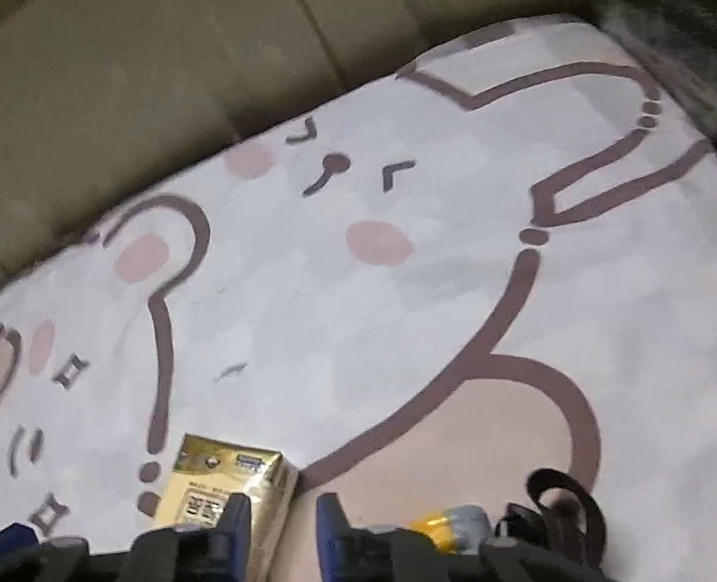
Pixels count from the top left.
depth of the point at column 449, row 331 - 0.251 meters.
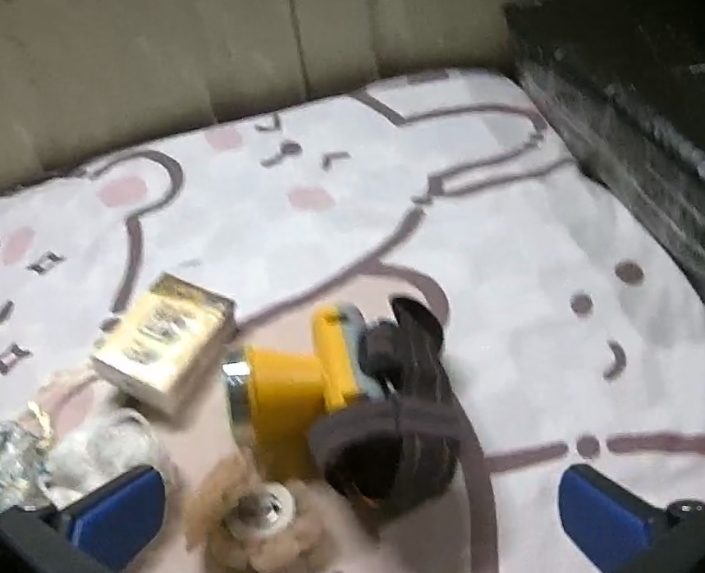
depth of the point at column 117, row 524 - 0.103 meters.
